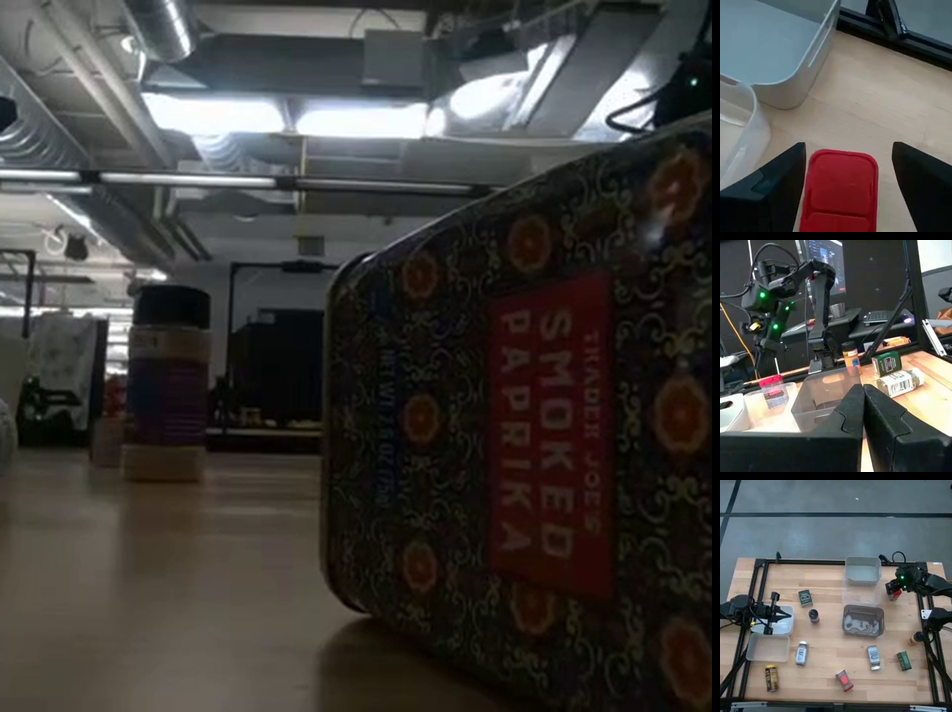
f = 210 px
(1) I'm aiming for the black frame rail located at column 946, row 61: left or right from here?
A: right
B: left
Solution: A
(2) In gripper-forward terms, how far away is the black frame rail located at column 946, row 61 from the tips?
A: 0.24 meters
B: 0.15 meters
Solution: B
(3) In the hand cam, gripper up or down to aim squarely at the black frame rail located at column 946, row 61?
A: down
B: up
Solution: B
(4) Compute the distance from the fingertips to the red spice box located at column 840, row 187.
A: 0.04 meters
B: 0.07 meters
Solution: A
